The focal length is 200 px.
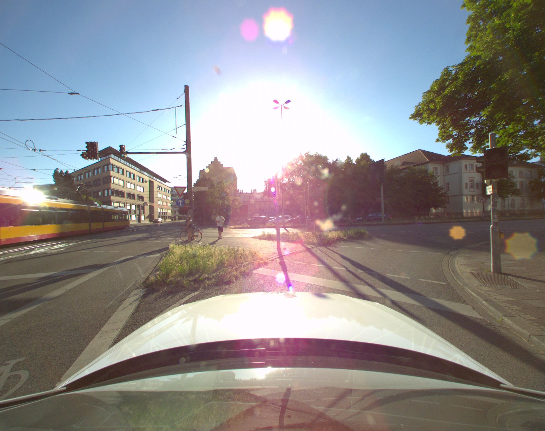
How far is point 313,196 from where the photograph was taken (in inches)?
2145

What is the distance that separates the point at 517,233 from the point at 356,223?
11.7 meters

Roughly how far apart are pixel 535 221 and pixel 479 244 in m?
22.7

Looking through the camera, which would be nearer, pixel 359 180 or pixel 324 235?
pixel 324 235

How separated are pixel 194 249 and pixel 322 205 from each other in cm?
4276

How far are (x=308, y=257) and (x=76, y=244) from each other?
14934 millimetres

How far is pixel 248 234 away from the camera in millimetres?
16768

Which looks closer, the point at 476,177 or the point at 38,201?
the point at 38,201

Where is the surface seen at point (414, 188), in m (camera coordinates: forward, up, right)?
(38.46, 4.82, 26.08)

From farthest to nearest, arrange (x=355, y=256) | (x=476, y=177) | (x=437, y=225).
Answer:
(x=476, y=177) → (x=437, y=225) → (x=355, y=256)

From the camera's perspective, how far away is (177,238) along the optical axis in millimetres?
15356

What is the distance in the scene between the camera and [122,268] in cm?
631

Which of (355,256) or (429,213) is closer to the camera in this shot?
(355,256)

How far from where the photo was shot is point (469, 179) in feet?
146

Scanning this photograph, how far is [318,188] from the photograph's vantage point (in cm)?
5259

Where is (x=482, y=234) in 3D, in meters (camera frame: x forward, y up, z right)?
(13.35, -1.33, 13.52)

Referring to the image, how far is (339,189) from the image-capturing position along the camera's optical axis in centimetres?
4186

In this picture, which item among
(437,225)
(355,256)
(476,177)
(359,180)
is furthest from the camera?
(476,177)

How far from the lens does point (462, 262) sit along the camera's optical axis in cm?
634

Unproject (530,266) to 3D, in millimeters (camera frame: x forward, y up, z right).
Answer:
(5389, -1357, 6716)

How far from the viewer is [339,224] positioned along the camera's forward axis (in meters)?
23.0

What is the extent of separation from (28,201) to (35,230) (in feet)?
6.25

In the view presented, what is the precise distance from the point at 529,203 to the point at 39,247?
92247 millimetres
